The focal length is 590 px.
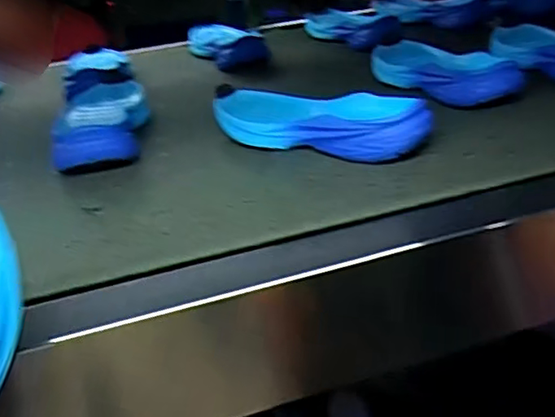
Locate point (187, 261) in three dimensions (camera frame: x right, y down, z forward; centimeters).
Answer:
(-5.9, 3.5, 39.2)

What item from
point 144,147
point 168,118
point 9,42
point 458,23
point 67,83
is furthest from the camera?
point 9,42

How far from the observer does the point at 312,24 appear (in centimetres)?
103.1

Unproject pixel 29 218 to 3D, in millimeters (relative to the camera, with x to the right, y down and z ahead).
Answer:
(-196, 8, 469)

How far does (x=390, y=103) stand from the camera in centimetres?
51.9

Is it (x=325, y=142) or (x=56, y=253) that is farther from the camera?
(x=325, y=142)

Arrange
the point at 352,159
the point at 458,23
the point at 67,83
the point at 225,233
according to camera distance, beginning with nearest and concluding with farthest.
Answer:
the point at 225,233, the point at 352,159, the point at 67,83, the point at 458,23

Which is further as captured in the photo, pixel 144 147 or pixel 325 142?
pixel 144 147

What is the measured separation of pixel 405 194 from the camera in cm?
45.4

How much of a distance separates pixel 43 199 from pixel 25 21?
109.9cm

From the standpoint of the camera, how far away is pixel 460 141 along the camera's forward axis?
20.85 inches

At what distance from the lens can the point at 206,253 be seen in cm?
39.9

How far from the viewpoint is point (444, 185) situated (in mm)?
458

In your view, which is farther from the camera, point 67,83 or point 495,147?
point 67,83

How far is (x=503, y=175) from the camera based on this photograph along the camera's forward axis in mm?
454

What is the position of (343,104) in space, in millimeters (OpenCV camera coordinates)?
(60, -95, 547)

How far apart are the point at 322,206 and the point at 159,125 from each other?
0.955 ft

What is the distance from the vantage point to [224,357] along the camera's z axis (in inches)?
28.56

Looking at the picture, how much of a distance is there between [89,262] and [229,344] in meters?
0.346

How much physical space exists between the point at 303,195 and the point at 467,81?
254 millimetres

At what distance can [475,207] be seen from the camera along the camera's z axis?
1.398 ft

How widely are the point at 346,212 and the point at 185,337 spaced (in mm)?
358

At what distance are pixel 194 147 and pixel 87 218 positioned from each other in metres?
0.154
